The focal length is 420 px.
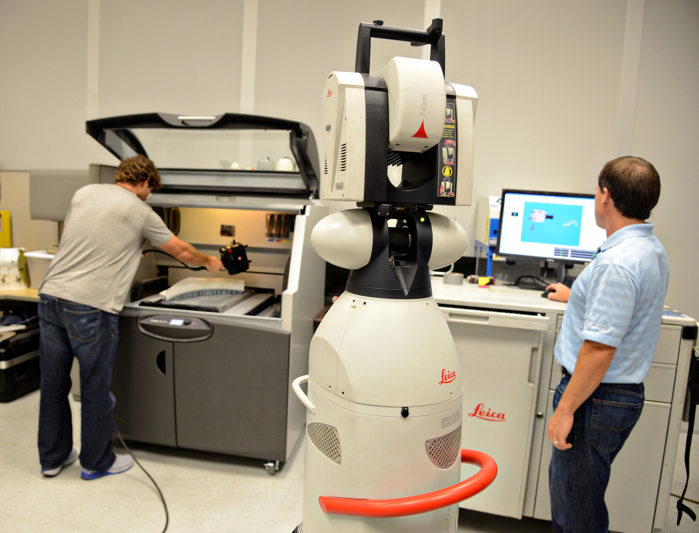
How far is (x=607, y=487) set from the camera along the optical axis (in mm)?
1749

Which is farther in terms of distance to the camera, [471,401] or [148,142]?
[148,142]

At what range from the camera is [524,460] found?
5.83ft

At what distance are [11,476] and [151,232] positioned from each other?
4.52 ft

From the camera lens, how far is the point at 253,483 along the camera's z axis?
82.8 inches

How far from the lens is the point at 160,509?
6.19 feet

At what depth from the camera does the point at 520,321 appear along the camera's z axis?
1.66 meters

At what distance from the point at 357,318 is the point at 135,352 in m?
1.75

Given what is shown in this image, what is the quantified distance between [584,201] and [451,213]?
80 centimetres

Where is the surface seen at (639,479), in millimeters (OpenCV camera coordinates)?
(1204, 883, 1742)

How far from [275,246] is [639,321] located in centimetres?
191

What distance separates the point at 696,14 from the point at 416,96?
9.25ft

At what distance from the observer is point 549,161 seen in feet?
8.66

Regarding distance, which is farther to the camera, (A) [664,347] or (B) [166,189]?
(B) [166,189]

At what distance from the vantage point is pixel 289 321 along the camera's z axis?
202 centimetres

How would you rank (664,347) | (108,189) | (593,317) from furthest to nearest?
(108,189), (664,347), (593,317)

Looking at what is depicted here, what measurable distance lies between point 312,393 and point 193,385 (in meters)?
1.41

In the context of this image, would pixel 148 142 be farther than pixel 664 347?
Yes

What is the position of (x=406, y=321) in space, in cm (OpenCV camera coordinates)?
(11, 11, 85)

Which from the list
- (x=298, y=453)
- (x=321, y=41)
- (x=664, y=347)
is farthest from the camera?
(x=321, y=41)

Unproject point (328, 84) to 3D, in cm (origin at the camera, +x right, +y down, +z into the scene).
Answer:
(-4, -38, 89)

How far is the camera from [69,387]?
6.72ft

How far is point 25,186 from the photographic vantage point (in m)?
3.25
